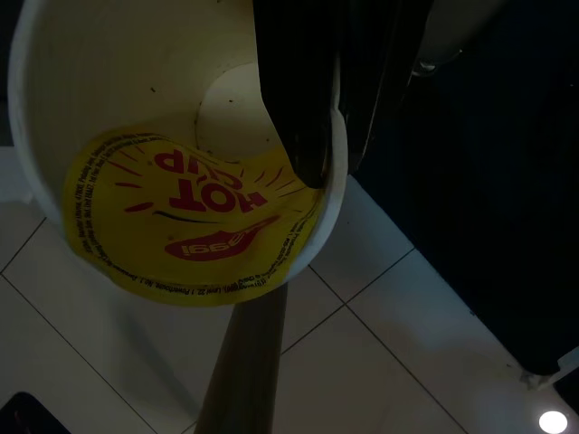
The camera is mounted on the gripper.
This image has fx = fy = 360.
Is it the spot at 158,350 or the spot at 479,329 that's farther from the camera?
the spot at 158,350

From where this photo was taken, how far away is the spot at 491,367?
70.9 cm

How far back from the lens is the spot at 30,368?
91.3 cm

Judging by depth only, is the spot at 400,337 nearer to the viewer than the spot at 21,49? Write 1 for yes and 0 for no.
0

